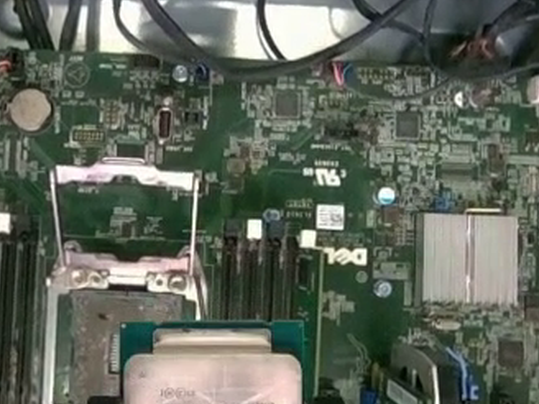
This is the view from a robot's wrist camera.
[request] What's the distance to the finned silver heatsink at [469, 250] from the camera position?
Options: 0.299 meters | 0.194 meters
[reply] 0.299 meters
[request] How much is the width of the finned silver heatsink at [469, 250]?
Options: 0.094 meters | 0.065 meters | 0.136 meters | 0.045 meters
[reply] 0.045 meters
